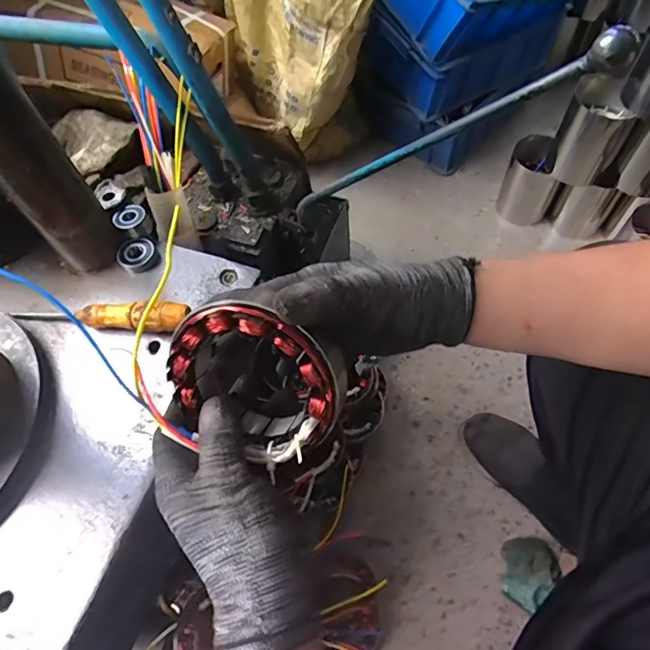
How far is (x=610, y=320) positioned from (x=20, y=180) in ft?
1.603

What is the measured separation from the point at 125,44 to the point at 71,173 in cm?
15.2

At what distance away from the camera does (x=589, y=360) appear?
358mm

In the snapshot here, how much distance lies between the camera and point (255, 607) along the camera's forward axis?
25.9 centimetres

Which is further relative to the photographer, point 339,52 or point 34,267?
point 339,52

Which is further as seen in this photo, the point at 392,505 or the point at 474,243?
the point at 474,243

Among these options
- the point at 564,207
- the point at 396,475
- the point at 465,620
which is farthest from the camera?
the point at 564,207

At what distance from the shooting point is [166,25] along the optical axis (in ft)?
1.485

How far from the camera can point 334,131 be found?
1.206 m

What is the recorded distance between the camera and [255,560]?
26.3 cm

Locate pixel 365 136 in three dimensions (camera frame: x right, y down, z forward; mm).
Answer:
(112, -513, 1267)

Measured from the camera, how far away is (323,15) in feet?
2.608

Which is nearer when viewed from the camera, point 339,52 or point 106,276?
point 106,276

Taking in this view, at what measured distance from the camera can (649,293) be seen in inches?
12.65

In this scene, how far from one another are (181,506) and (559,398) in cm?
41.2

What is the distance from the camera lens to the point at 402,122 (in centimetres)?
115.2

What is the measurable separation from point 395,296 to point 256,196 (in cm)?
40.1

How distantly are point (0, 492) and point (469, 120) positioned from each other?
509 millimetres

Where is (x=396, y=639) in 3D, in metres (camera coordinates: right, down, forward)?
(0.110, 0.476, 0.727)

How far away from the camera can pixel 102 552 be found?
0.397 m

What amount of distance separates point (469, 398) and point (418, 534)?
0.890 feet

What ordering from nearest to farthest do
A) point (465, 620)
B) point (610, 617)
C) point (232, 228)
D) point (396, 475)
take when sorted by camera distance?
point (610, 617) → point (232, 228) → point (465, 620) → point (396, 475)

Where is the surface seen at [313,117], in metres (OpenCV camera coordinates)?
(-0.023, -0.454, 1.020)
